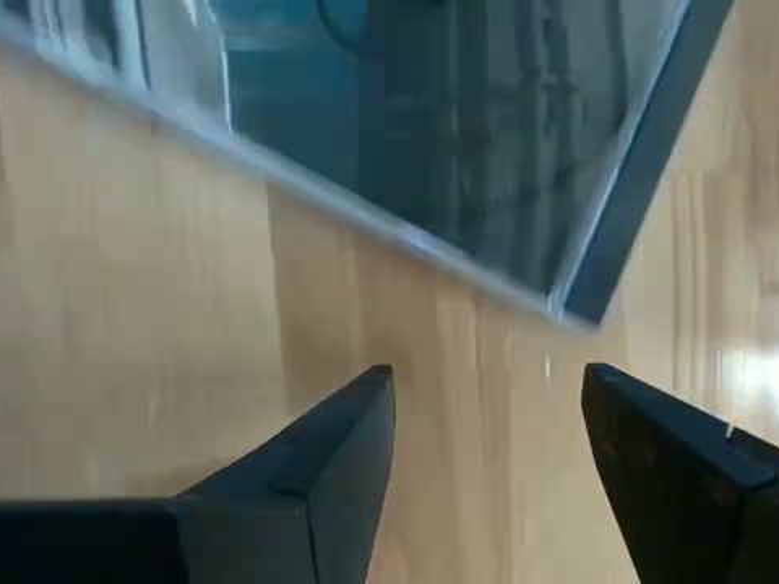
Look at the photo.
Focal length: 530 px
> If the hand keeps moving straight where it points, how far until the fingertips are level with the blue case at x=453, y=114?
about 3.0 centimetres
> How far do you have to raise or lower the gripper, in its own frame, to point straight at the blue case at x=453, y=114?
5.2 centimetres up
